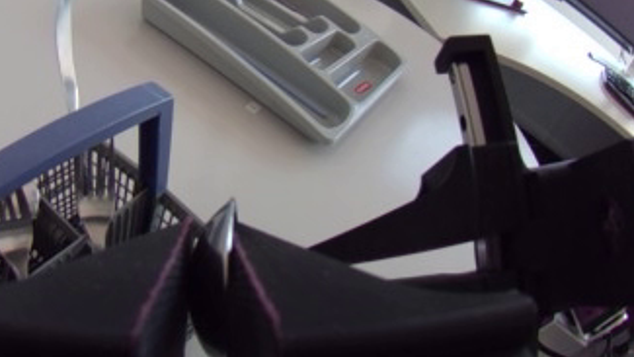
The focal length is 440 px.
Measured from the camera, the surface at 311,10 is 72.5 centimetres away.
The knife at 65,38 is at a depth of 24.9 centimetres.
From where the picture was taken, the grey organizer at 274,38 is about 57.1 centimetres away.
The distance between the lens and the surface at 500,10 is 126.2 centimetres.
